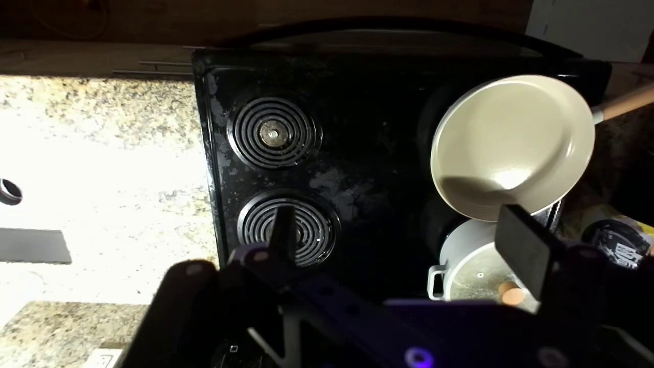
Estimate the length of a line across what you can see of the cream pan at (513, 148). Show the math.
Real size ≈ 24.8 cm
Opposite edges: (532, 74), (556, 201)
Apparent size = √((556 - 532)² + (201 - 74)²) = 129 px
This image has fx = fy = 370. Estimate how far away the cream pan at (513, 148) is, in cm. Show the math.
Distance from the camera = focal length × real size / apparent size = 370 × 24.8 / 129 = 71.1 cm
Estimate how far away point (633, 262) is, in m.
0.663
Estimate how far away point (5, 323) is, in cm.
91.8
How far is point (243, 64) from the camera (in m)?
0.694
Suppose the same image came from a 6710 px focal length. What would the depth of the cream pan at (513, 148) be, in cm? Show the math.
Distance from the camera = focal length × real size / apparent size = 6710 × 24.8 / 129 = 1290.0 cm
